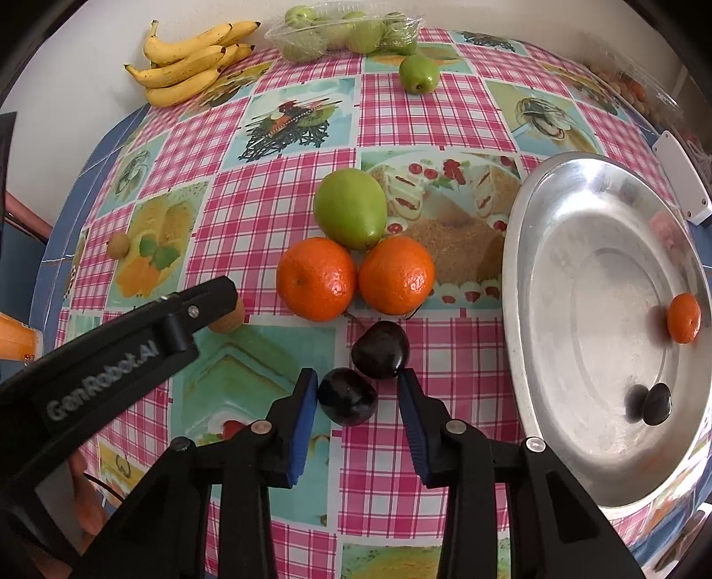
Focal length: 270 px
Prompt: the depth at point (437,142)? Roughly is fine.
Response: Roughly 17 cm.

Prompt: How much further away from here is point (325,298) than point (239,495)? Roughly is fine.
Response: Roughly 7 cm.

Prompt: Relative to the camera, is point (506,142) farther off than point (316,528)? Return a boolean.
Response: True

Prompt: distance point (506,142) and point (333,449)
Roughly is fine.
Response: Roughly 24 cm.

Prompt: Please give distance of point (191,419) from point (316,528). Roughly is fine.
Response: Roughly 10 cm.

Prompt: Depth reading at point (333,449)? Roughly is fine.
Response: Roughly 13 cm.

